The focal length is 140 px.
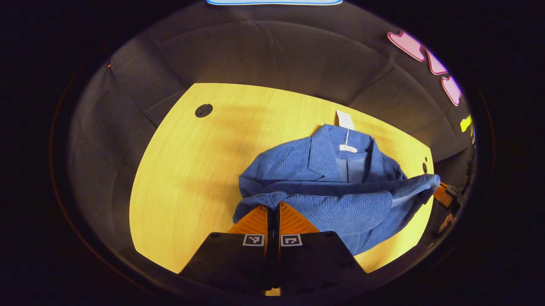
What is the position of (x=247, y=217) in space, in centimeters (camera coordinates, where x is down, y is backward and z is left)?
(6.1, -10.8, 2.3)

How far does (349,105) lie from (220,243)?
0.46m

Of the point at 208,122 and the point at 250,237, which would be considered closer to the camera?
the point at 250,237

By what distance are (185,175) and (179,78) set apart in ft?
1.30

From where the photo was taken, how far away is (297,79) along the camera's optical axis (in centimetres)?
29.6

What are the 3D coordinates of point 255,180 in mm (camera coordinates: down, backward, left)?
(54, -271, 36)

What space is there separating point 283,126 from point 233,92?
225 mm

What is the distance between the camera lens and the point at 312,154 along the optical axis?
290 millimetres

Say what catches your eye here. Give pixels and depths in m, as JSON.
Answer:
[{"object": "yellow wooden tabletop", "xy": [183, 170], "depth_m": 0.299}]

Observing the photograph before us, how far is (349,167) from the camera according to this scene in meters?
0.28

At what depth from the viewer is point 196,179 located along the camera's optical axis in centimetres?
29.1

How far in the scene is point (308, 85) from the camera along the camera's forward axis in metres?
0.31

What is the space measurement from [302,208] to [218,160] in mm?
238

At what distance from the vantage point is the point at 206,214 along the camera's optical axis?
10.29 inches

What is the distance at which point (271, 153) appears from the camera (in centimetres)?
29.0

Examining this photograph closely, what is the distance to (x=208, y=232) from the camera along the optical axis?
0.801ft

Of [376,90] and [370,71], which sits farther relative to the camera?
[376,90]

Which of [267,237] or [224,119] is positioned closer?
[267,237]
